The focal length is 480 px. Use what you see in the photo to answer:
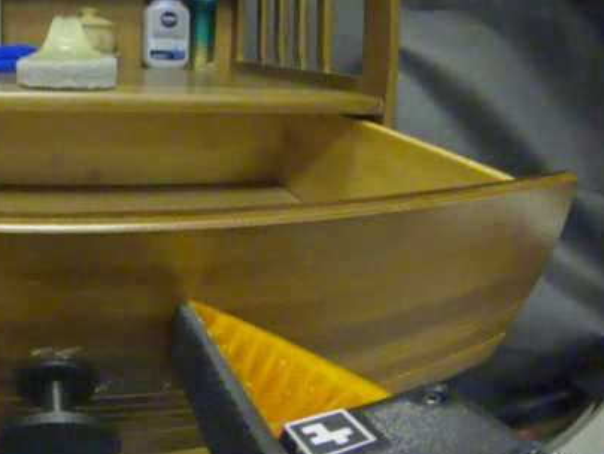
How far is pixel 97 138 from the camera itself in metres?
0.391

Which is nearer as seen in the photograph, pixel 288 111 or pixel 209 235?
pixel 209 235

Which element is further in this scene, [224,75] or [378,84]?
[224,75]

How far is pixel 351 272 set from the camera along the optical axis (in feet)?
0.602

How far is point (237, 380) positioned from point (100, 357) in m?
0.059

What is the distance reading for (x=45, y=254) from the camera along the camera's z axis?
4.85 inches

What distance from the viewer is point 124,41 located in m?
0.568

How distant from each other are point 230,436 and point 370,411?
1.28 inches

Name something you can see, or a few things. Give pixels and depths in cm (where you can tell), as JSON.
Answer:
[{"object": "countertop", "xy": [233, 96], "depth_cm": 33.5}, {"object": "black knob", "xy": [54, 417]}, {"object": "small white bottle", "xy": [166, 29], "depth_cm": 55.8}]

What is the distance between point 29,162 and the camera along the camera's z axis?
0.370m

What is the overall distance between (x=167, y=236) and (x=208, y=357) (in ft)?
0.142

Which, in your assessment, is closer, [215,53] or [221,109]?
[221,109]

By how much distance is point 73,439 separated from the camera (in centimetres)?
10.9

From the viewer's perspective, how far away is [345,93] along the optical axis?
0.421 meters

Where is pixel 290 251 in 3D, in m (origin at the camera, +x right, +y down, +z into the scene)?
(-0.004, 0.009, 0.164)

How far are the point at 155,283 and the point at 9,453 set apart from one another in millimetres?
74

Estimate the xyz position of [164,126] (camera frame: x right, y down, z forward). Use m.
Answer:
(-0.125, -0.106, 0.417)

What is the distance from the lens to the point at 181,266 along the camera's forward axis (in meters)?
0.146
